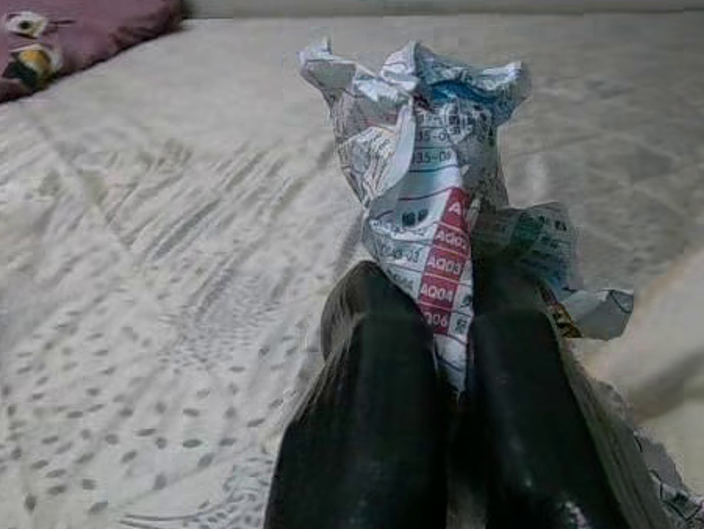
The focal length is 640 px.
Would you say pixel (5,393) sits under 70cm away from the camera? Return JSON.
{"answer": true}
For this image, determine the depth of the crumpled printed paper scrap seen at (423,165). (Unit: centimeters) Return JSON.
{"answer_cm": 9}
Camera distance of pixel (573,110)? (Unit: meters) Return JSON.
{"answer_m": 0.73}
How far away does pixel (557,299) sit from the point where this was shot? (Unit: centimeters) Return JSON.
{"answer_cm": 10}
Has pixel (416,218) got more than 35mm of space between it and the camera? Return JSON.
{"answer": true}
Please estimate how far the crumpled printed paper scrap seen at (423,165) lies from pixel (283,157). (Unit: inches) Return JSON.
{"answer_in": 23}
